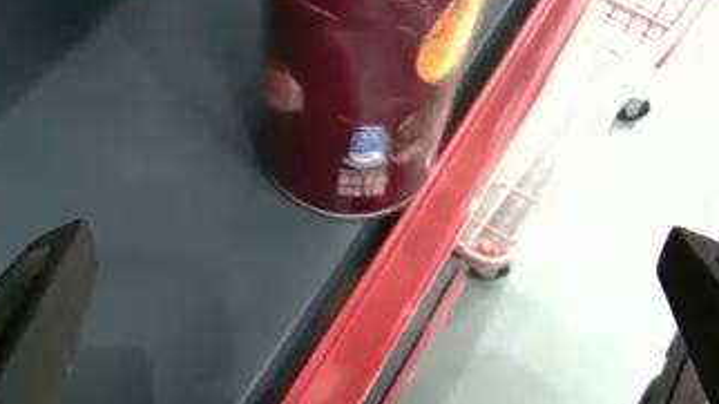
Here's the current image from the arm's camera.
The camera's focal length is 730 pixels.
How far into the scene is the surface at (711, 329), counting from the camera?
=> Around 115 millimeters.
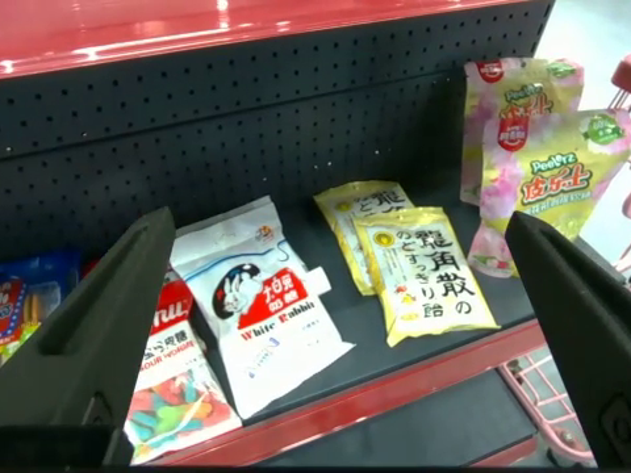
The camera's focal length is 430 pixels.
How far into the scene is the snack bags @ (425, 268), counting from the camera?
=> Around 525 millimeters.
